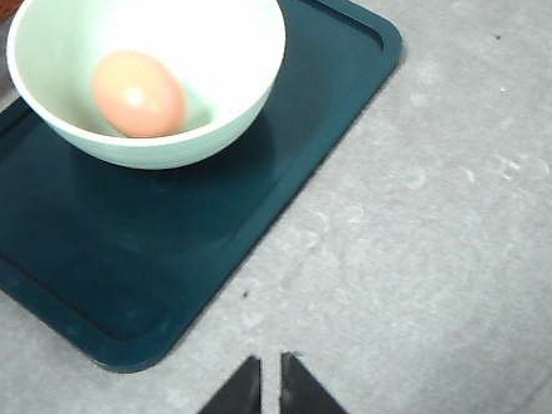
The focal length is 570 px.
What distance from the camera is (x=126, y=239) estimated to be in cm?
29.5

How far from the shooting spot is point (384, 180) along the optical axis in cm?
32.1

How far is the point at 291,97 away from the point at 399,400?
0.183 metres

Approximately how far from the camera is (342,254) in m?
0.298

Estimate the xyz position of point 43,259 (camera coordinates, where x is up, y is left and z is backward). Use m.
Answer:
(-0.027, 0.118, -0.288)

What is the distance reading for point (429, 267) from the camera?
0.296 metres

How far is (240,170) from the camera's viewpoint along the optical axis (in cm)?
31.8

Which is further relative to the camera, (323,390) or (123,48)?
(123,48)

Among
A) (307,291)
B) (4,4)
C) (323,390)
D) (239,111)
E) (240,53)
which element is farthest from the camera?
(4,4)

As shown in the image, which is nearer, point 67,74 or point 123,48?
point 67,74

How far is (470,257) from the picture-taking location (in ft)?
0.984

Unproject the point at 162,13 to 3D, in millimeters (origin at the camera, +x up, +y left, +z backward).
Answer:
(110, 65, -331)

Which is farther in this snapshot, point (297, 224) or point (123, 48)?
point (123, 48)

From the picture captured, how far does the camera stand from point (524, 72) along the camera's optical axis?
1.192 feet

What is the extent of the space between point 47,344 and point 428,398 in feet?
0.599

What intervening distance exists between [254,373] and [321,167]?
220mm

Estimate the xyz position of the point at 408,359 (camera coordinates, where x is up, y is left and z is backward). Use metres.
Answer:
(-0.074, -0.064, -0.272)

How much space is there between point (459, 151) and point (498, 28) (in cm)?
10.5

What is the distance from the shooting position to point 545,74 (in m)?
0.363

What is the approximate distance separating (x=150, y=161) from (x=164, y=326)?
79 mm

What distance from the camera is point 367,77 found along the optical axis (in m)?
0.347

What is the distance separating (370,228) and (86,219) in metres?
0.151

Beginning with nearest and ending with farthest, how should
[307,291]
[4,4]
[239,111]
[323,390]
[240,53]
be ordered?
[323,390], [239,111], [307,291], [240,53], [4,4]
